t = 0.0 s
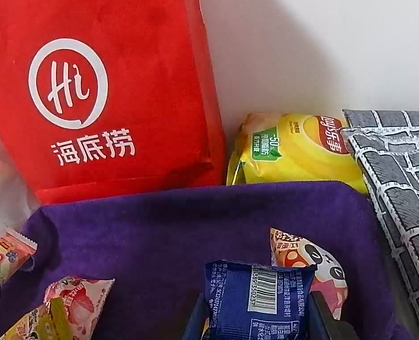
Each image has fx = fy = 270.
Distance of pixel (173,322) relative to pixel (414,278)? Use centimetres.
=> 17.5 centimetres.
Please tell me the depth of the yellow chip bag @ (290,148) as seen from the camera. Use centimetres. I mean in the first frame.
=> 25.7 centimetres.
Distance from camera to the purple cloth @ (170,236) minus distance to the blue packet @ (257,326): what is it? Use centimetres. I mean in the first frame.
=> 14.9 centimetres.
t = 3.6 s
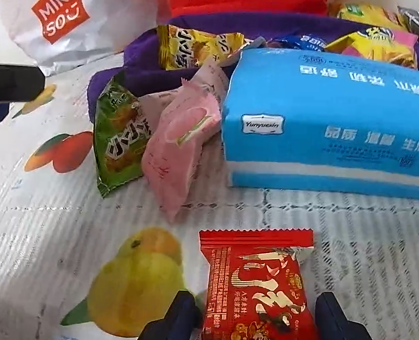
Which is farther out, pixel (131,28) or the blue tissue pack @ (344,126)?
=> Pixel (131,28).
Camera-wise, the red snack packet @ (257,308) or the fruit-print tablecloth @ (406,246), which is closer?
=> The red snack packet.
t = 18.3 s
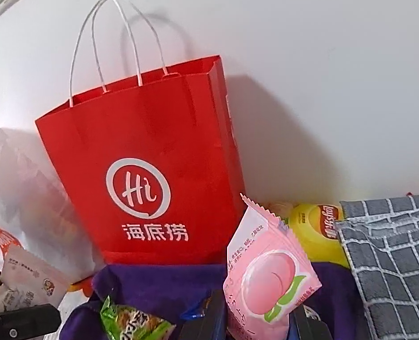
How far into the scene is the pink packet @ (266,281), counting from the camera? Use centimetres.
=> 9.1 centimetres.
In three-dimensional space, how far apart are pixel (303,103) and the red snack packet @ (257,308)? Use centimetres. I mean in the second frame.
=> 9.4 centimetres.
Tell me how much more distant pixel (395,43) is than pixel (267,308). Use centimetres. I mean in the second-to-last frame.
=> 8.6 centimetres.
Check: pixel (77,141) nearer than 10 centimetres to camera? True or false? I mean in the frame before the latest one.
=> False.
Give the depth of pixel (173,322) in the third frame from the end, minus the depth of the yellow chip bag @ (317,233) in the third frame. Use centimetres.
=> -25.6 centimetres.
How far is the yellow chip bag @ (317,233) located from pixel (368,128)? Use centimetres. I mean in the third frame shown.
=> 16.7 centimetres.
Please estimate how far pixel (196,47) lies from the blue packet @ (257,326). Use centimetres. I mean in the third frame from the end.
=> 17.9 centimetres.
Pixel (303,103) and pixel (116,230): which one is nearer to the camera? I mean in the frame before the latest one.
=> Pixel (303,103).
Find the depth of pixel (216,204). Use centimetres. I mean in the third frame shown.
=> 29.8 centimetres.
